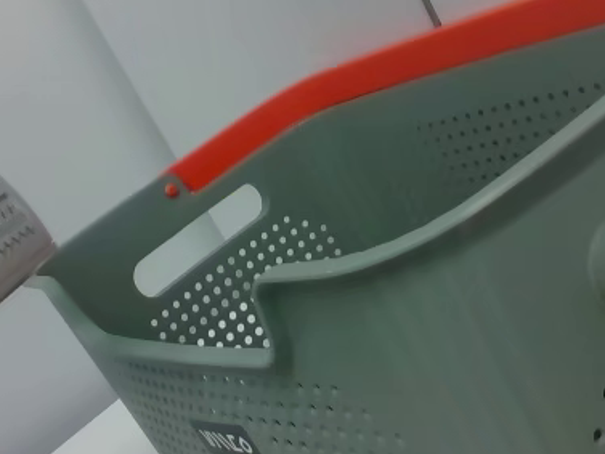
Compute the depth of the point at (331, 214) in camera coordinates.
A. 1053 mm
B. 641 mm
B. 641 mm

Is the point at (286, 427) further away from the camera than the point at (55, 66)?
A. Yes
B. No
B. No

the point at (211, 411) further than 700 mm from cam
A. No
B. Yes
A. No

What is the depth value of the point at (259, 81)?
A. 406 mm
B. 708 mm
B. 708 mm

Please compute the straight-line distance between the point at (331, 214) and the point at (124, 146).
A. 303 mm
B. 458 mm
A. 303 mm

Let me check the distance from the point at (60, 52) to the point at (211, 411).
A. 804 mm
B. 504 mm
B. 504 mm

